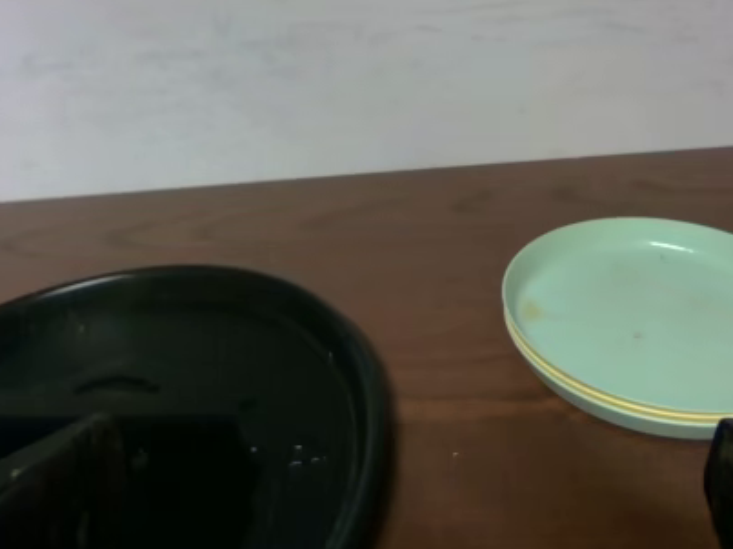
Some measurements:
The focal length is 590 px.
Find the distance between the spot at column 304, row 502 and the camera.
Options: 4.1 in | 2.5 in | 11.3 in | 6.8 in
11.3 in
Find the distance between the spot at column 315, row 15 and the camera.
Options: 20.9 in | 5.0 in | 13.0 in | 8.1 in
20.9 in
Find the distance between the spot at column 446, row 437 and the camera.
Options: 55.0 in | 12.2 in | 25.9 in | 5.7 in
12.2 in
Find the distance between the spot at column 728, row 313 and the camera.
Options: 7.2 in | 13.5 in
13.5 in
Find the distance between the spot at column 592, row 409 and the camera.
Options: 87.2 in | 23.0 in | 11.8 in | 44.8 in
11.8 in
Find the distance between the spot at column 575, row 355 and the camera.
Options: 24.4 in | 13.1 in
13.1 in
